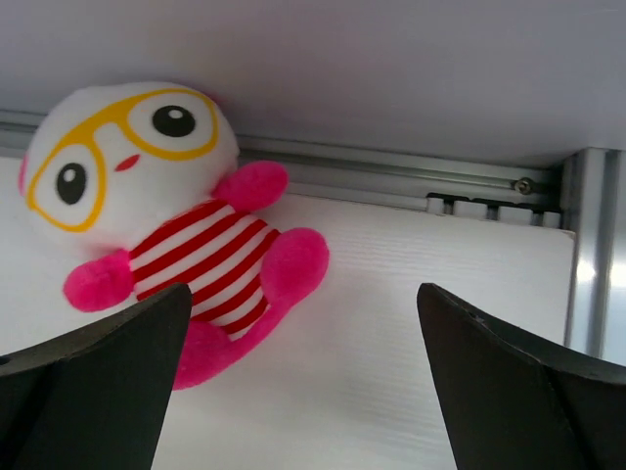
- the surface at (x=337, y=264) or the surface at (x=465, y=86) nearer camera: the surface at (x=465, y=86)
- the doll at (x=196, y=257) range from camera: 0.189 m
- depth reading for the surface at (x=429, y=67): 0.169 m
- the surface at (x=58, y=309) z-depth: 0.274 m
